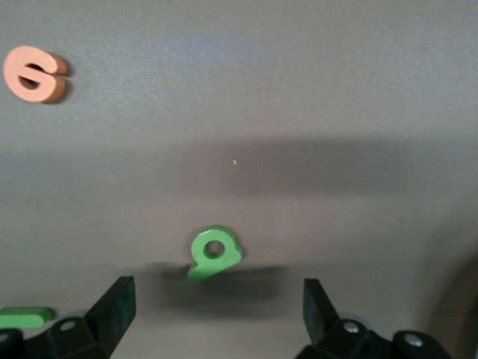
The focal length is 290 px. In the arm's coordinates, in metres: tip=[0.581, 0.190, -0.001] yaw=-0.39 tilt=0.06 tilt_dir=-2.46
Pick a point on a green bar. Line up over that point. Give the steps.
Green bar: pixel (30, 317)
Where the gripper would land: (222, 283)
Gap right in the image ~ -0.112 m
Gap up in the image ~ -0.018 m
Image right, in the arm's axes = (cos(yaw), sin(yaw)) = (cos(-0.39), sin(-0.39)) = (0.925, -0.380)
Image up, in the arm's axes = (-sin(yaw), cos(yaw)) = (0.380, 0.925)
Move = gap right * image right + gap up * image up = -0.112 * (0.925, -0.380) + (-0.018) * (0.380, 0.925) = (-0.110, 0.026) m
Goal = tip + move = (0.581, 0.190) + (-0.110, 0.026) = (0.471, 0.216) m
Length of the move = sqrt((-0.110)**2 + 0.026**2) = 0.113 m
Already lined up (within 0.02 m)? 0.113 >= 0.02, so no
